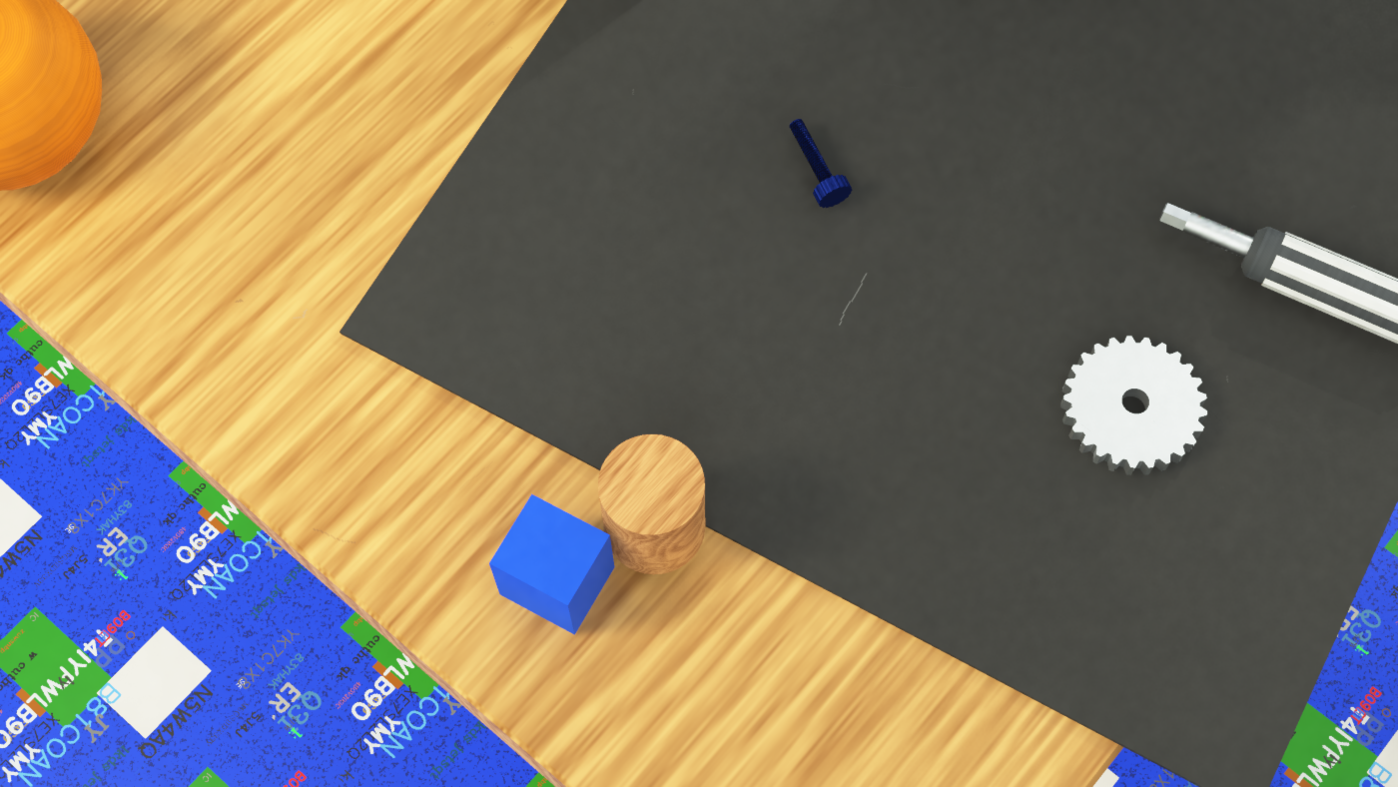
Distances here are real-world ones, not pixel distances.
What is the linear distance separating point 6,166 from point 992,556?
0.394m

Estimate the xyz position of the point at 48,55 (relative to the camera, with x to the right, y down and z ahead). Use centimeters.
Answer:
(-24.2, -12.6, 73.9)

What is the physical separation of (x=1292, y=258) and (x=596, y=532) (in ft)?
0.928

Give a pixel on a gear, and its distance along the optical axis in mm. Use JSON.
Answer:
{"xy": [1124, 428], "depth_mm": 737}

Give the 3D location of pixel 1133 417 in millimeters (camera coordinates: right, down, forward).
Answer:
(161, 9, 739)

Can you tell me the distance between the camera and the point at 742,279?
77.1cm

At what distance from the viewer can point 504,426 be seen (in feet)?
2.460

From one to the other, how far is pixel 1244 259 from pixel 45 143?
0.455 meters

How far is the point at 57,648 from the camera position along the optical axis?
4.405 ft

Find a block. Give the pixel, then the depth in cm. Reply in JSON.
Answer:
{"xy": [552, 563], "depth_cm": 69.0}

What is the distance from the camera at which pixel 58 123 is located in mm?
746

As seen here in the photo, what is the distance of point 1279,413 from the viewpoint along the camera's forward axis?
0.748 meters

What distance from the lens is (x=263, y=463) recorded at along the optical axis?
74.5cm

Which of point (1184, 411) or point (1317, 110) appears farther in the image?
point (1317, 110)

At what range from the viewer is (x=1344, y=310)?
74.9 cm

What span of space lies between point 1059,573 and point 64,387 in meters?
0.907

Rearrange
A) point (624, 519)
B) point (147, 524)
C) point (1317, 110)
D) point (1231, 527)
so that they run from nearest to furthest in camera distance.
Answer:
point (624, 519), point (1231, 527), point (1317, 110), point (147, 524)

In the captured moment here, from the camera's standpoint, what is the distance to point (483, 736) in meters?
1.318

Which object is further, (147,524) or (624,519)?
(147,524)
